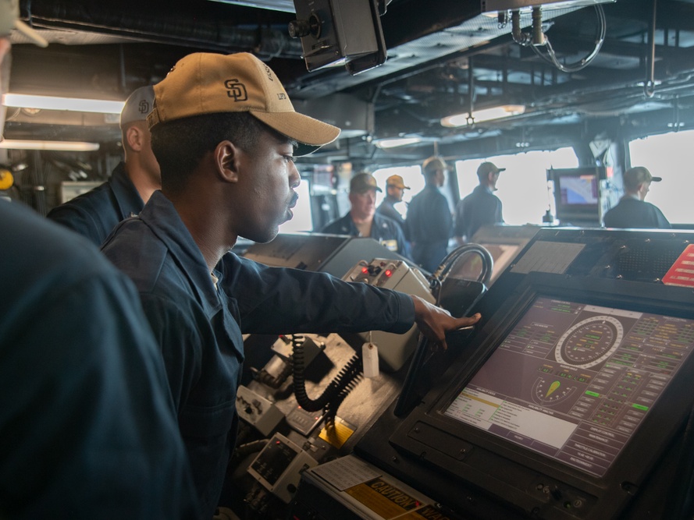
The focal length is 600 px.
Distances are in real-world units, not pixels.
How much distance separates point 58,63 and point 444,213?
3663 millimetres

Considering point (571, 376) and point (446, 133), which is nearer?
point (571, 376)

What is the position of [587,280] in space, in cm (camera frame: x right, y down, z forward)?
(64, 5, 157)

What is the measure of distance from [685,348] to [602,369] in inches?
7.0

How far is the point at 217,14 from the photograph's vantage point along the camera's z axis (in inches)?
139

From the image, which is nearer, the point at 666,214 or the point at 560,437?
the point at 560,437

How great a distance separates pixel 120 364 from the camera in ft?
2.05

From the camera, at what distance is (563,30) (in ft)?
16.3

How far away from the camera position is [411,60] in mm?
3908

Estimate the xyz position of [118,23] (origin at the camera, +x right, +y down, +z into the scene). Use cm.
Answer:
(-120, -124, 317)

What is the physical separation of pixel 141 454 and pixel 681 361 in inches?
43.5

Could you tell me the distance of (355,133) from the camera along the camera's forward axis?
20.0 ft

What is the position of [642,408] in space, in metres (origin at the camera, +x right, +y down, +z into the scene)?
(0.61, 0.30, 1.22)

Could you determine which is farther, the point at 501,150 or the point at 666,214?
the point at 501,150

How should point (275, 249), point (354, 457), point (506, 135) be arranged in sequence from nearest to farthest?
point (354, 457)
point (275, 249)
point (506, 135)

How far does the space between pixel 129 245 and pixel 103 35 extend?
2924 millimetres

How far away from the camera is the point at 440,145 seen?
11.5 m

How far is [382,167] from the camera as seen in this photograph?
12667mm

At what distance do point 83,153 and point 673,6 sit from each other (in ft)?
31.2

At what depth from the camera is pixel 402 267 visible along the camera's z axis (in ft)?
7.02

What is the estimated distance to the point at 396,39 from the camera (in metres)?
3.47

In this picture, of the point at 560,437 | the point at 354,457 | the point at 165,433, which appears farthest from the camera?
the point at 354,457

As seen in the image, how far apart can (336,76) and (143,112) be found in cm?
231
